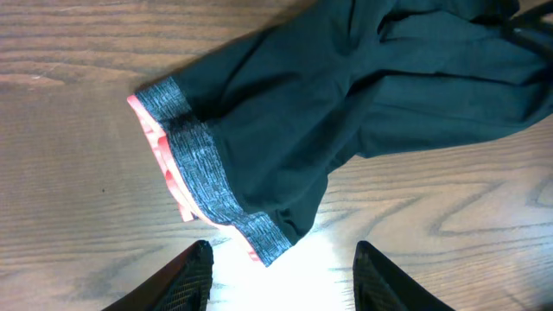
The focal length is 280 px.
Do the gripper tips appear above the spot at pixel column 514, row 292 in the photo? Yes.
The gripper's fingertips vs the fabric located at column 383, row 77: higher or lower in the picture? In the picture, the gripper's fingertips appear lower than the fabric located at column 383, row 77.
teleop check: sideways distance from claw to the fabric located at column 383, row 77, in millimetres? Looks like 114 mm to the right.
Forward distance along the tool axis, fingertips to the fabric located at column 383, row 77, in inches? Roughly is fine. 9 in or so.
